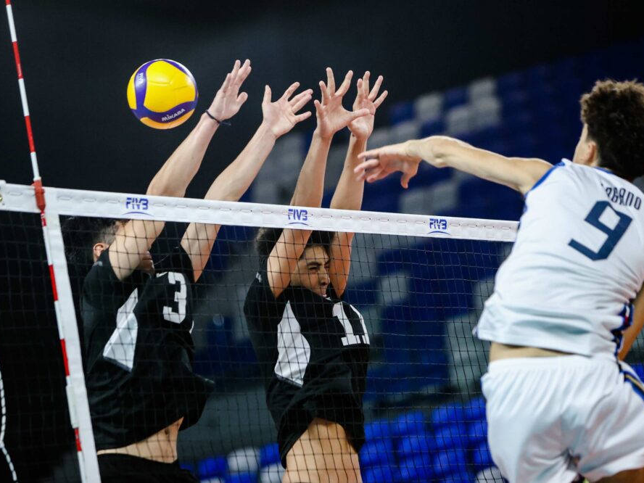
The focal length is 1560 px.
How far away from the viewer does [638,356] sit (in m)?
16.3

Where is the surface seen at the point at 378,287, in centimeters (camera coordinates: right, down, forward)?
(60, 48, 1642)

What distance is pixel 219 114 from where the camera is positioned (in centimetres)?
967

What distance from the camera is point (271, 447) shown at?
47.4ft

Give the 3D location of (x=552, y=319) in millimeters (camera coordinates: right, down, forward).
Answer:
(784, 264, 5292)

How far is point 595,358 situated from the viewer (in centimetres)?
530

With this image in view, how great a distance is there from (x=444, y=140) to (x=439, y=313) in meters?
10.7

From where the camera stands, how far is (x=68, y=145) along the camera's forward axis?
1303cm

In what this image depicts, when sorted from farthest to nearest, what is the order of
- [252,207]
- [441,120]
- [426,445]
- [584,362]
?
1. [441,120]
2. [426,445]
3. [252,207]
4. [584,362]

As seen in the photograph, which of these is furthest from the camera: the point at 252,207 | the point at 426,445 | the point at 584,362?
the point at 426,445

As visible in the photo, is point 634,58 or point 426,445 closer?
point 426,445

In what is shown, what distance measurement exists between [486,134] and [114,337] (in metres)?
9.45

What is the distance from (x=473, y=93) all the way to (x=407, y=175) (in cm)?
1022

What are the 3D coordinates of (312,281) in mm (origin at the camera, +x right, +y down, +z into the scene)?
(-50, 224, 8672)

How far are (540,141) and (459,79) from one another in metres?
1.17

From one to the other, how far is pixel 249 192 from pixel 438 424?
2912 millimetres

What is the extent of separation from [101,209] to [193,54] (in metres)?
6.96

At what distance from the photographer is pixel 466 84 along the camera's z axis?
16818 mm

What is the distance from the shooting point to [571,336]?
5291mm

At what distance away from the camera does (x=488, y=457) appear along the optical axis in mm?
14451

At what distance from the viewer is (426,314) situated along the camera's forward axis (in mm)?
16493

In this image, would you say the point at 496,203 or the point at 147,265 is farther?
the point at 496,203

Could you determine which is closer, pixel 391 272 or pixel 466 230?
pixel 466 230
